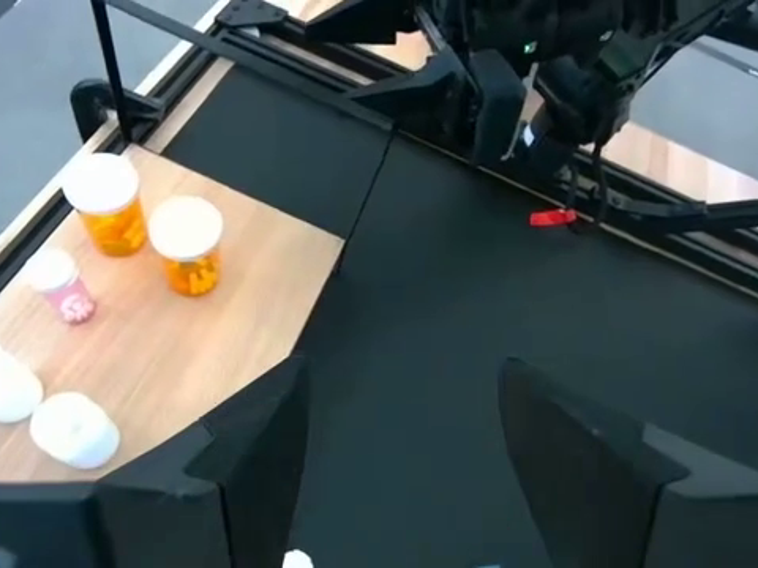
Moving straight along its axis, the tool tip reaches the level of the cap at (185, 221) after 22.3 centimetres.
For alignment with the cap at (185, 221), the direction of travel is left.
